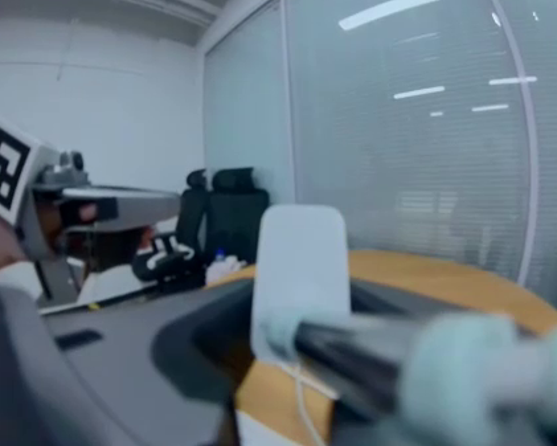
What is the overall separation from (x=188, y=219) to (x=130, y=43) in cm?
177.3

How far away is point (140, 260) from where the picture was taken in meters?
1.507

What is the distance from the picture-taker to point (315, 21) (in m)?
0.716

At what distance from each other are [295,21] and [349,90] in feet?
2.032

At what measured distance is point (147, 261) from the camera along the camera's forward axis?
4.478 ft

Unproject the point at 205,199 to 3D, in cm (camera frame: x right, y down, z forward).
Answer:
(-58.0, -17.7, 154.5)

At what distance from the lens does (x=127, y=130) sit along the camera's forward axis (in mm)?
1388

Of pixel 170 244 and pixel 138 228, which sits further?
pixel 170 244

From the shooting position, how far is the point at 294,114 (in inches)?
38.40

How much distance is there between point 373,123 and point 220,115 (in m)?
1.272

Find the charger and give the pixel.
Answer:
[299,278]

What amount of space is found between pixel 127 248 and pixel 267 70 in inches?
50.82

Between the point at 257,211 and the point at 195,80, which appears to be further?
the point at 195,80

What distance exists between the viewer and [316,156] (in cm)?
95.0

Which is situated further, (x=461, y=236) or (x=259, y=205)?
(x=259, y=205)

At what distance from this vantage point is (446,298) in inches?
16.98

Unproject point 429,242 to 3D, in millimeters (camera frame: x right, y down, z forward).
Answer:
(592, 102, 678)

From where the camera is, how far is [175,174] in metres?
1.737
